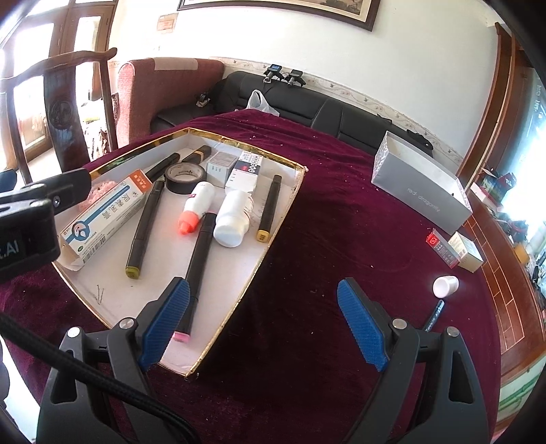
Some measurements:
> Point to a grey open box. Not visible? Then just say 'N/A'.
(420, 184)
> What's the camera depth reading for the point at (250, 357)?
approx. 14.4 cm
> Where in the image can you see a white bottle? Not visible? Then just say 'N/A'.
(234, 219)
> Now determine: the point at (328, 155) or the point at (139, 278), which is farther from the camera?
the point at (328, 155)
